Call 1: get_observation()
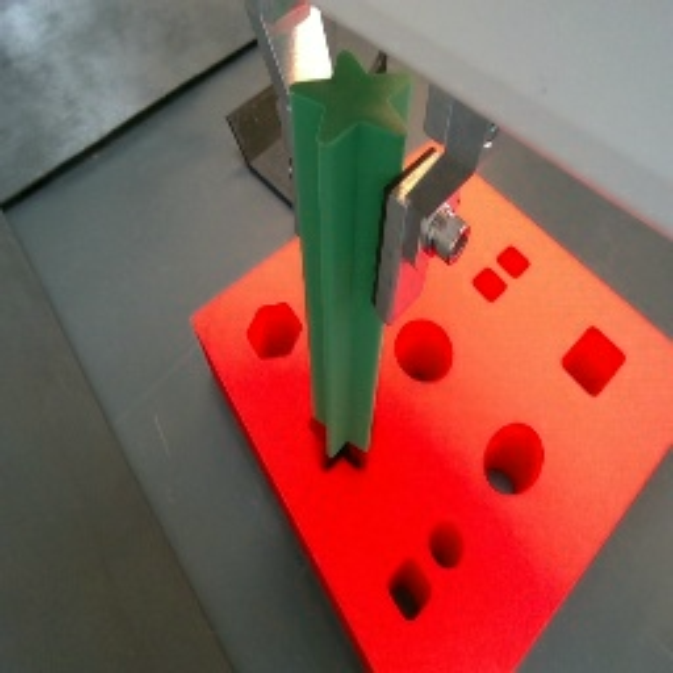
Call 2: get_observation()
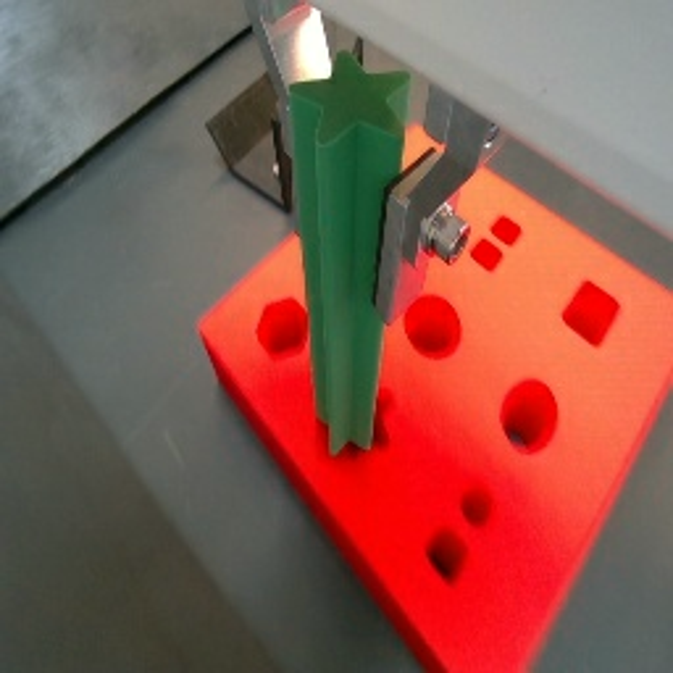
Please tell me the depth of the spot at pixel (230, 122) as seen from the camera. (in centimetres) Roughly 41.4 centimeters.
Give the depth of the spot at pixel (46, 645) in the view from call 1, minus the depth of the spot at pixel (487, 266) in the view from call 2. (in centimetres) -11.8 centimeters.
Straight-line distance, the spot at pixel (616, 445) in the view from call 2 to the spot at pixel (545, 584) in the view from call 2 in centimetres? Roughly 7.4 centimeters.
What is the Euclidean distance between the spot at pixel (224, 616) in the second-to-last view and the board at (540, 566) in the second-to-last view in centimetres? Roughly 17.4 centimeters.
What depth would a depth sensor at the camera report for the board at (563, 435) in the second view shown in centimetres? Roughly 22.5 centimeters.
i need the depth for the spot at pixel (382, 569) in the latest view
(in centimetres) Roughly 20.1 centimeters.
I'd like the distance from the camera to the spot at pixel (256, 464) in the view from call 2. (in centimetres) Roughly 28.2 centimeters.
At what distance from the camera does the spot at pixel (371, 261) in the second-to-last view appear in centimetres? Roughly 13.3 centimeters.
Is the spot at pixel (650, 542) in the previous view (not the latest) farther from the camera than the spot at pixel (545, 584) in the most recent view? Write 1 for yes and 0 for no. 1
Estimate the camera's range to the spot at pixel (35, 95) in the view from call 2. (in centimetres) Roughly 41.9 centimeters.
